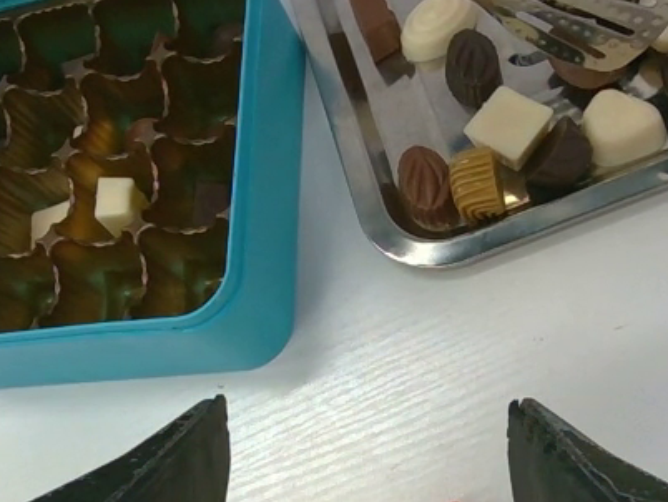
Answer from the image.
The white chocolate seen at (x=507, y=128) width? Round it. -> Edge to edge, the white chocolate seen at (x=507, y=128) spans 3 cm.
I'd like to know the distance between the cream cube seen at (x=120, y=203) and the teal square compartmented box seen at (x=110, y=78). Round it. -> The segment joining the cream cube seen at (x=120, y=203) and the teal square compartmented box seen at (x=110, y=78) has a length of 6 cm.
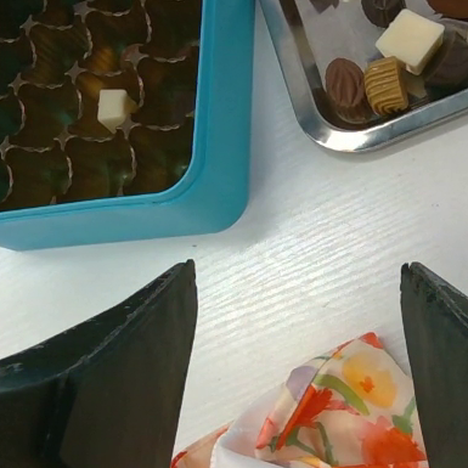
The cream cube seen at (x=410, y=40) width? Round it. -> Edge to edge, the cream cube seen at (x=410, y=40) spans 3 cm.
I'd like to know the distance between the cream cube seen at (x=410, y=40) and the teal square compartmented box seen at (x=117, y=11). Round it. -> The segment joining the cream cube seen at (x=410, y=40) and the teal square compartmented box seen at (x=117, y=11) has a length of 19 cm.
